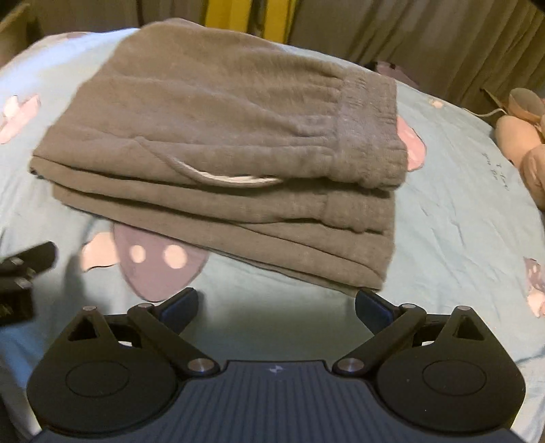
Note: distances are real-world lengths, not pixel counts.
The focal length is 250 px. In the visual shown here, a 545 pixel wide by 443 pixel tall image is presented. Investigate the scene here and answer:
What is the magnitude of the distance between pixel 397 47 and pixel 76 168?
1299 mm

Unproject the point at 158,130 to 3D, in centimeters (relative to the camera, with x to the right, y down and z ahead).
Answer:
(-9.0, -7.9, 16.8)

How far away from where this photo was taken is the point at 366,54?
92.4 cm

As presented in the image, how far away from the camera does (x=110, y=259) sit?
0.582 feet

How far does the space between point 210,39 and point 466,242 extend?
1.294 ft

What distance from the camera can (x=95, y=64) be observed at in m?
0.284

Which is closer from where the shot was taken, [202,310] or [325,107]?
[202,310]

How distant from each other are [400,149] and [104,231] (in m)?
0.246

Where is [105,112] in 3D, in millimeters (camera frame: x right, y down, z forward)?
(-150, -107, 169)

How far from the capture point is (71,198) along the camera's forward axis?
17.5cm

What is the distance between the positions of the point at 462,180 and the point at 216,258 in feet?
1.156

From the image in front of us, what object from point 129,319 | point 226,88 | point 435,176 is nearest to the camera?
point 129,319

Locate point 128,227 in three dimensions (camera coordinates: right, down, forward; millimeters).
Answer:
(-126, -6, 194)

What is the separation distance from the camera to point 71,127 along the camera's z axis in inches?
6.18

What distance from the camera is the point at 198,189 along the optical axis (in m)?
0.164

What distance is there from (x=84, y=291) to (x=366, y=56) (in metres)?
1.304

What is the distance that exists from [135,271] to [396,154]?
0.693 feet

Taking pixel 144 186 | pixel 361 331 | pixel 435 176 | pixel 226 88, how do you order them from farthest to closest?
1. pixel 435 176
2. pixel 226 88
3. pixel 361 331
4. pixel 144 186

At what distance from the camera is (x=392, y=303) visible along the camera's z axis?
0.204m

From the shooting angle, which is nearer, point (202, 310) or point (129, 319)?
point (129, 319)

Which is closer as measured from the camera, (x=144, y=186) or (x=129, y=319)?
(x=129, y=319)

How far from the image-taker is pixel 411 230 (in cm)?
24.2

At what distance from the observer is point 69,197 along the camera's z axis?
0.175 m
